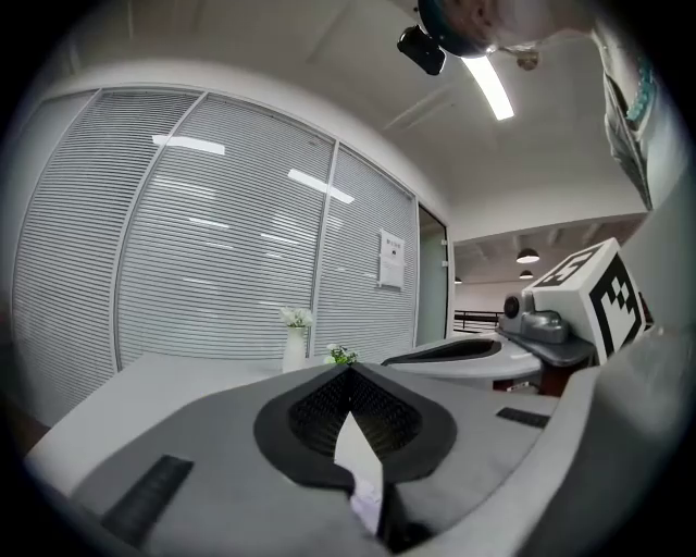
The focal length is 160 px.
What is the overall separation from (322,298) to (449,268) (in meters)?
2.101

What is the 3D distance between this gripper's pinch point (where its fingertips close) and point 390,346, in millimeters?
1456

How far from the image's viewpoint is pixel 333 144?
117.2cm

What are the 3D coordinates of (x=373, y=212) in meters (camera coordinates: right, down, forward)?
(0.218, -0.585, 1.383)

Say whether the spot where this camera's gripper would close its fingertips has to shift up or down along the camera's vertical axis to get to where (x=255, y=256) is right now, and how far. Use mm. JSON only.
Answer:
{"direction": "up", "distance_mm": 176}

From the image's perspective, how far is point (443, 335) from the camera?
211.8 cm

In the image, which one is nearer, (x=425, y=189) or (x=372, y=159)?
(x=372, y=159)

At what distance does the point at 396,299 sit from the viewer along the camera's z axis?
147.6cm

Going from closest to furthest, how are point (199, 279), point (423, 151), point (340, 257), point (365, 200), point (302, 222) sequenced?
point (199, 279) < point (302, 222) < point (340, 257) < point (365, 200) < point (423, 151)

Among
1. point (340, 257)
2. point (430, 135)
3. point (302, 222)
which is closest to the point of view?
point (302, 222)

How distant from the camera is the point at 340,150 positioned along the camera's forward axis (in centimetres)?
122.3

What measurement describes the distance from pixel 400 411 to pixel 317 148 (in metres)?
1.527

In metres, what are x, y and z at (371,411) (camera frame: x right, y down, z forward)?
(0.012, 0.074, 0.075)

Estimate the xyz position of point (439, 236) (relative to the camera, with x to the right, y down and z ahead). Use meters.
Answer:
(1.476, -0.684, 2.422)

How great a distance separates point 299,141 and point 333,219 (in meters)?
0.676

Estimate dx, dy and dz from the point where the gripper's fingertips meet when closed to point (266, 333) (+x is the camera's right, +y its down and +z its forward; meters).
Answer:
(-0.462, 0.251, 0.719)

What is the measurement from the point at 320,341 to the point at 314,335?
57 mm

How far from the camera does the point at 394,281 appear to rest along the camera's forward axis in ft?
4.746

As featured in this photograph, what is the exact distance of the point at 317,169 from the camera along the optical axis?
1.081m

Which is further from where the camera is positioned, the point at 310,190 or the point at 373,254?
the point at 373,254

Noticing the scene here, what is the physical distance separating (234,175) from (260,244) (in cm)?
45.5

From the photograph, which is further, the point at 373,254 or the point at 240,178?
the point at 373,254

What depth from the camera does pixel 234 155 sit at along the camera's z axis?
737 millimetres

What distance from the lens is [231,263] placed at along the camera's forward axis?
2.445ft

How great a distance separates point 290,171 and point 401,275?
1263 millimetres

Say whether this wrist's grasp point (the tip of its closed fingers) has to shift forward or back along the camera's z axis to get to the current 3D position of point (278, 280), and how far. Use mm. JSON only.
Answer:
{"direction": "forward", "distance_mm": 784}

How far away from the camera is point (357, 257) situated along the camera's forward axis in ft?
4.067
